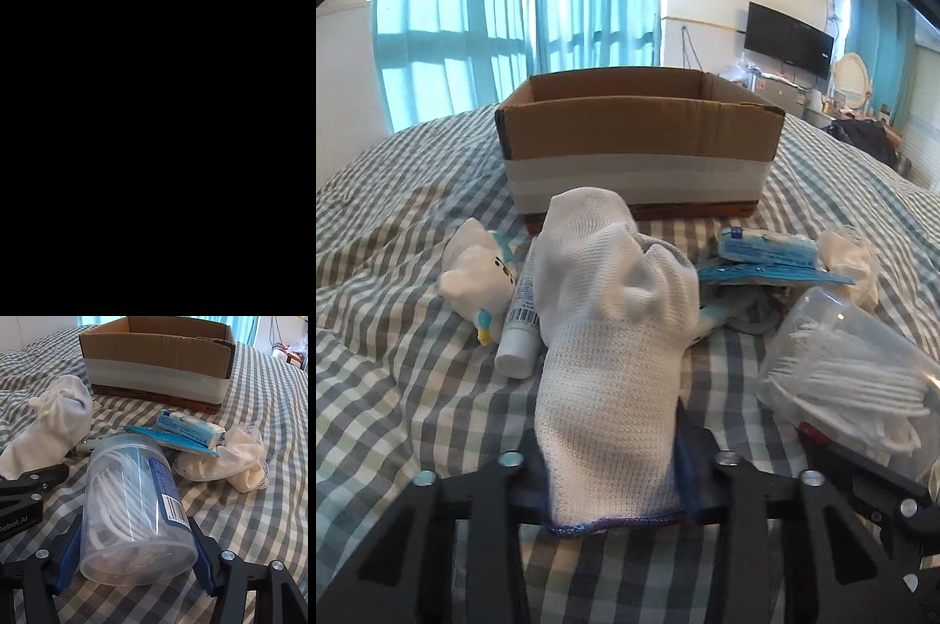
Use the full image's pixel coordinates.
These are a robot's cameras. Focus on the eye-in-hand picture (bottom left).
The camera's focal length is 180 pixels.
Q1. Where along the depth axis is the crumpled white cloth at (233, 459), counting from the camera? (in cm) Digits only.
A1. 14.3

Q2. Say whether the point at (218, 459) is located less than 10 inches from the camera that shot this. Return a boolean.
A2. true

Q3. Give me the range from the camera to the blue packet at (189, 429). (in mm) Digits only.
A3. 181

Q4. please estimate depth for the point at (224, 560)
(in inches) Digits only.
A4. 2.8

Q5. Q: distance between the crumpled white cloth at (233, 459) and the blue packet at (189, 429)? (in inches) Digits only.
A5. 2.3

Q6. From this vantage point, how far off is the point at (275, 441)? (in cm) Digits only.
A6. 20.3

